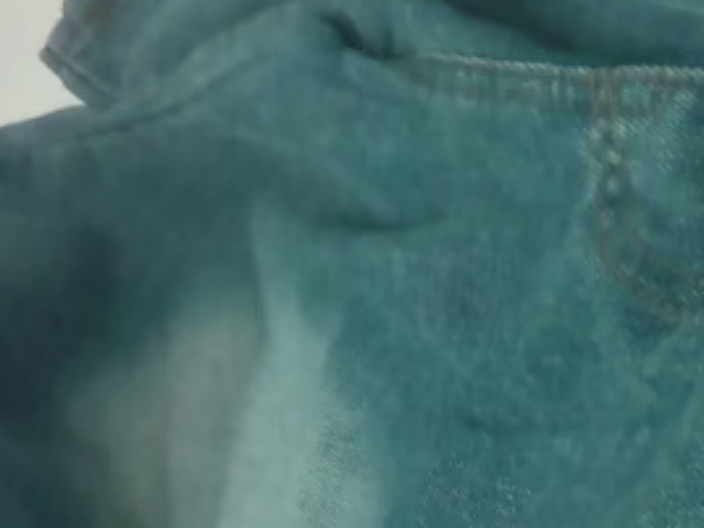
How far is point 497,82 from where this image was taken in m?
0.335

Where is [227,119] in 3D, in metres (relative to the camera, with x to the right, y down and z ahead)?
(-0.032, -0.037, 0.426)

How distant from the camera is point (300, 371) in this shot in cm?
38.5

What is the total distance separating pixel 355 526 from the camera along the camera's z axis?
356mm

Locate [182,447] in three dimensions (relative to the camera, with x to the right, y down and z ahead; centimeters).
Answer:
(-4.6, 5.0, 43.6)

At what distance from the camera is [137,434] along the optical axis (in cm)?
45.3

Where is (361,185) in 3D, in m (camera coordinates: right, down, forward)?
(0.002, -0.019, 0.379)

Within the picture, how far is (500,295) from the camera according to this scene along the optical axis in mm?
329

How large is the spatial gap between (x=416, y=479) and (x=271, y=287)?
0.278 ft

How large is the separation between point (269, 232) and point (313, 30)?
0.054 metres

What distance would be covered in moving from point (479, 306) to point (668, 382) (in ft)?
0.204

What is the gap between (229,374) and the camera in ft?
1.382

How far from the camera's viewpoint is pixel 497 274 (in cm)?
33.1

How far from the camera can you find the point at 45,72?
0.636m

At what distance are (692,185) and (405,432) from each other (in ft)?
0.312

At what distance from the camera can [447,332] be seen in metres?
0.340

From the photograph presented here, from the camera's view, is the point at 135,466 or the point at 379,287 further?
the point at 135,466
